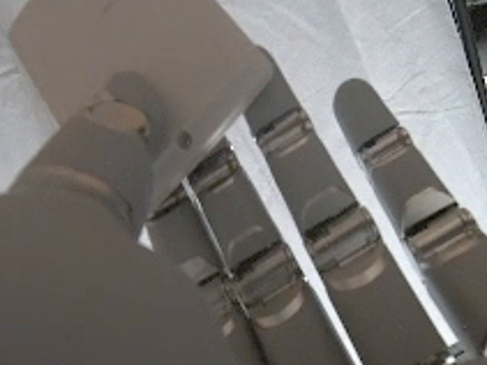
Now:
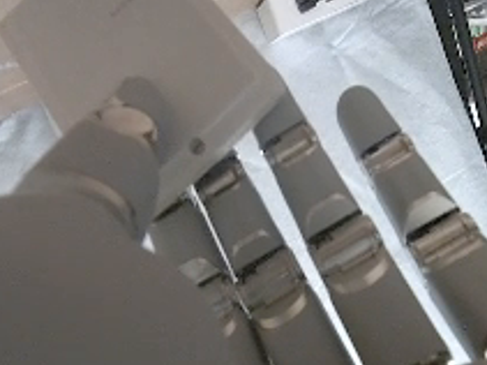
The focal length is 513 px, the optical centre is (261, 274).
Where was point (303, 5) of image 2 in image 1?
out of view
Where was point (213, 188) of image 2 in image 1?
moved
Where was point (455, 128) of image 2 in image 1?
out of view
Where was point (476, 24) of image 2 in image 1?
out of view
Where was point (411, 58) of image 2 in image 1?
out of view
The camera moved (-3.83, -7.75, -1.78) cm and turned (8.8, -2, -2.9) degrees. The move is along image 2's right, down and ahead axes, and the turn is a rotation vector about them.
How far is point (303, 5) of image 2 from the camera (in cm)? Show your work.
Same point in image 1: out of view, so can't triangulate
Depth by eye ≈ 62.9 cm
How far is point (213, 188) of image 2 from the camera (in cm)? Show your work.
Same point in image 1: it moved, so can't triangulate
Depth by eye ≈ 13.7 cm
